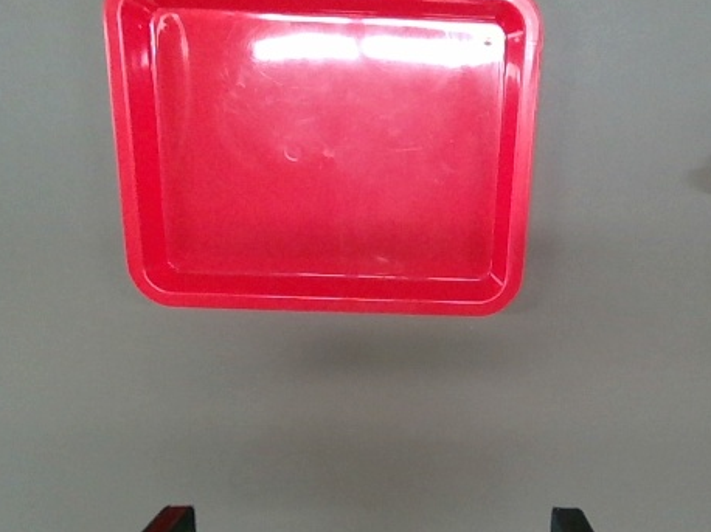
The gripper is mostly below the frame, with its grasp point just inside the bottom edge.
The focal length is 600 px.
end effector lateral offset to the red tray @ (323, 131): left by 6.5cm
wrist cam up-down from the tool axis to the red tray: up by 16.8cm
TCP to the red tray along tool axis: 35.4cm
